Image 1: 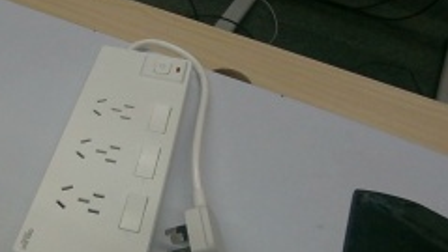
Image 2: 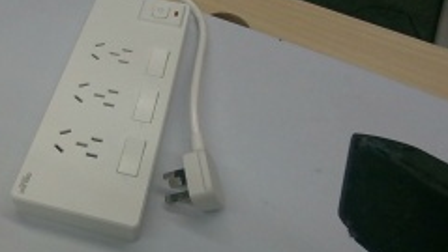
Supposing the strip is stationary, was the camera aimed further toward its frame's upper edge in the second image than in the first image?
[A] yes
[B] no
B
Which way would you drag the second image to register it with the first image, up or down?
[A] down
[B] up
A
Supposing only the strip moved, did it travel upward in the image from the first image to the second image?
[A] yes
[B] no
A
